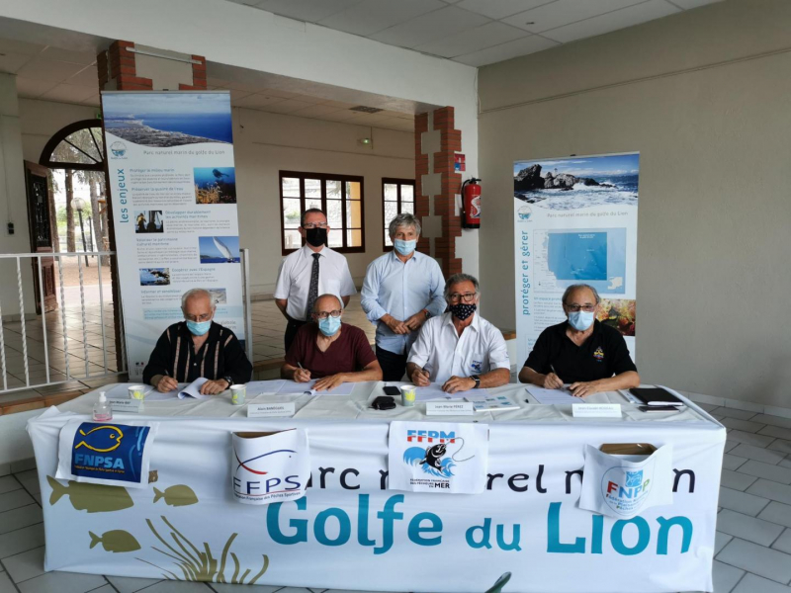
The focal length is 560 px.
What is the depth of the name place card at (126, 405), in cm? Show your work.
Edges: (109, 404), (144, 406)
True size ≈ 14.2 cm
Size in pixels = √((144 - 109)² + (406 - 404)²) = 35 px
Distance = focal length × true size / size in pixels = 560 × 14.2 / 35 = 227.2 cm
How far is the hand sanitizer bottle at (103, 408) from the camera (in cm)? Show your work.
Edges: (102, 391), (102, 422)
True size ≈ 12.1 cm
Size in pixels = 422 - 391 = 31 px
Distance = focal length × true size / size in pixels = 560 × 12.1 / 31 = 218.6 cm
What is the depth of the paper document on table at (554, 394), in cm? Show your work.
Edges: (528, 393), (582, 400)
True size ≈ 23.0 cm
Size in pixels = √((582 - 528)² + (400 - 393)²) = 54 px
Distance = focal length × true size / size in pixels = 560 × 23.0 / 54 = 238.5 cm
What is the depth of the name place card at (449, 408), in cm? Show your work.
Edges: (425, 408), (473, 408)
True size ≈ 18.8 cm
Size in pixels = 473 - 425 = 48 px
Distance = focal length × true size / size in pixels = 560 × 18.8 / 48 = 219.3 cm
